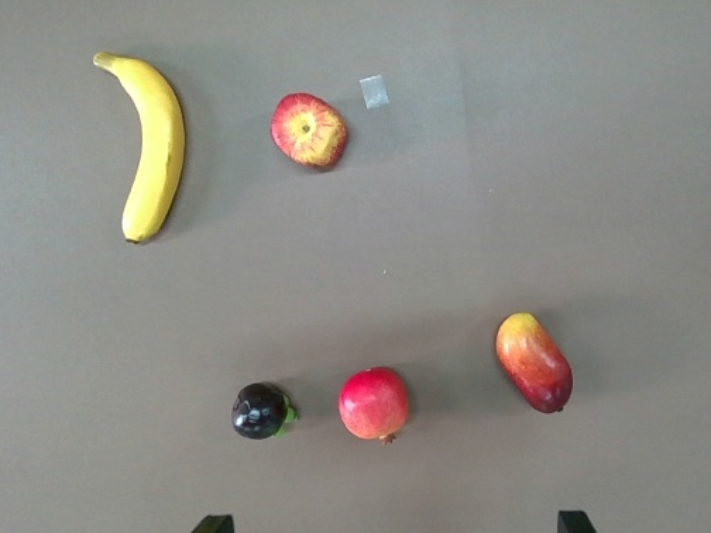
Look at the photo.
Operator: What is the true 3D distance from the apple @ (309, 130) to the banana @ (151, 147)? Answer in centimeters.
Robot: 17.2 cm
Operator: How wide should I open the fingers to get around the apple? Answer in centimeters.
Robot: 7.3 cm
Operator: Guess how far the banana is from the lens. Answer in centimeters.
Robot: 55.6 cm
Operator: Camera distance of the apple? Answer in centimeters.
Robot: 52.6 cm
